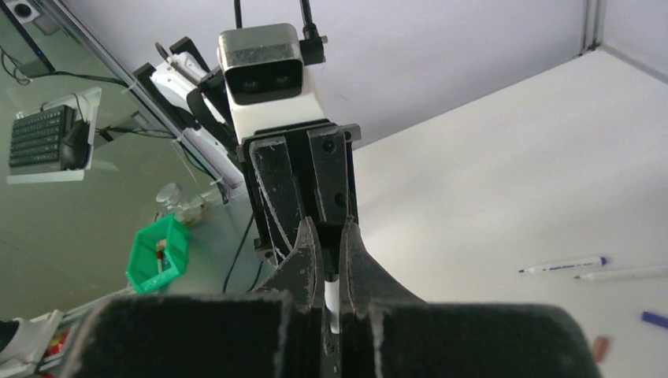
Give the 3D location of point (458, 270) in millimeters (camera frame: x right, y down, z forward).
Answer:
(200, 135, 560)

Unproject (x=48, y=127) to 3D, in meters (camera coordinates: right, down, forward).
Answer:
(-0.652, -0.140, 0.760)

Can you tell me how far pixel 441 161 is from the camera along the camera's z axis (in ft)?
2.42

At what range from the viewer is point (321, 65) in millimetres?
805

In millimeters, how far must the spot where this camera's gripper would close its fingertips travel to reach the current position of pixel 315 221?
54

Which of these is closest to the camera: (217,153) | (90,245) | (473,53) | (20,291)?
(473,53)

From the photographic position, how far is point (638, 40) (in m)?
0.69

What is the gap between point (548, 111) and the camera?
71.1 cm

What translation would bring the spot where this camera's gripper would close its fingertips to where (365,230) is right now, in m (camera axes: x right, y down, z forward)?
(0.060, 0.068, 0.550)

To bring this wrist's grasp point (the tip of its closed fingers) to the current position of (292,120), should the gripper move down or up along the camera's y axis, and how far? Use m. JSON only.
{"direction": "up", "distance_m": 0.059}

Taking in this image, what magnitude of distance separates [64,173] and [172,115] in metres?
0.38

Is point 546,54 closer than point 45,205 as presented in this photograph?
Yes

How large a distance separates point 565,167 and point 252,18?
68.4cm

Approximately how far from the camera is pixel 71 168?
0.68m

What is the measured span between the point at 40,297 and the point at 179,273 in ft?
3.98

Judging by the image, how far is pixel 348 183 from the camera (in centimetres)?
22.2

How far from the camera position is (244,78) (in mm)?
179

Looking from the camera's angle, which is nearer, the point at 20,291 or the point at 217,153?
the point at 217,153

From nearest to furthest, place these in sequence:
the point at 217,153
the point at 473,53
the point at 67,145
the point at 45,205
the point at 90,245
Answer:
the point at 67,145 → the point at 473,53 → the point at 217,153 → the point at 45,205 → the point at 90,245

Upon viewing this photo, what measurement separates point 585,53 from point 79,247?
71.64 inches

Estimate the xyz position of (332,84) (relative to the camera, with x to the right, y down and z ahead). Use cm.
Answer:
(-1.0, -25.8, 83.9)

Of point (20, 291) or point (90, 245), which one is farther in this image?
point (20, 291)

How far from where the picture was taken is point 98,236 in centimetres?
132.3

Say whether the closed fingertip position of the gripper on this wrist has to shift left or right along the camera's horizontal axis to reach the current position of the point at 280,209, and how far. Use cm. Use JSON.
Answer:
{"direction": "left", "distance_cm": 3.1}

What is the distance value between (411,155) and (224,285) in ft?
1.70

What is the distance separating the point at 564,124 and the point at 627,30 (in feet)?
0.85

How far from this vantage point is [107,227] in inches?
50.90
